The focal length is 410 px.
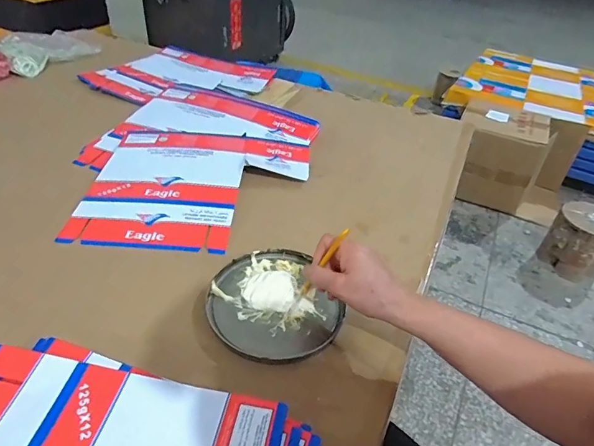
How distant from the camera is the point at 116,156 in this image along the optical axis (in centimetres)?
71.1

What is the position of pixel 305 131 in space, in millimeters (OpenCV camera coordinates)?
(16, -181, 810)

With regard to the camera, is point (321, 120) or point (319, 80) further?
point (319, 80)

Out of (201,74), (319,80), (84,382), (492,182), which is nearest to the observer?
(84,382)

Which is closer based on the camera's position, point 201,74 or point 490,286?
point 201,74

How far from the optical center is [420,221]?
67.2cm

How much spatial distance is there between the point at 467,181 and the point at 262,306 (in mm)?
1667

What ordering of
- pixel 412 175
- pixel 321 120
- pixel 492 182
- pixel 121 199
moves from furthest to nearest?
pixel 492 182 → pixel 321 120 → pixel 412 175 → pixel 121 199

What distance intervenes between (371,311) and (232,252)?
0.230 meters

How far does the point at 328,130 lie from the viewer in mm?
822

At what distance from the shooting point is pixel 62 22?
1963 mm

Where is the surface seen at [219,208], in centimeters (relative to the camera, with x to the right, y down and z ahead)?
(-11.8, -2.3, 62.4)

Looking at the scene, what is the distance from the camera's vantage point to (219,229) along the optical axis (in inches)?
23.54

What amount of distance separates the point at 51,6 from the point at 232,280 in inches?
81.23

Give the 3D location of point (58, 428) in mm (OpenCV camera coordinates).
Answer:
(-204, 176, 349)

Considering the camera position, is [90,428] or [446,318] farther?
[446,318]

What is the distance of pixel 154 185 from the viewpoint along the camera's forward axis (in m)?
0.651

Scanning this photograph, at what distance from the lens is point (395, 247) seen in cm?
61.3

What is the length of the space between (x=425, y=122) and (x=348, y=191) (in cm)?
32.1

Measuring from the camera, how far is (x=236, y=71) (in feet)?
3.461

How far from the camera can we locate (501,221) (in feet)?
6.304

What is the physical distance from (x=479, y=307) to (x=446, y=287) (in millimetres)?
132

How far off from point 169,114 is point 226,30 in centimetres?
178.0
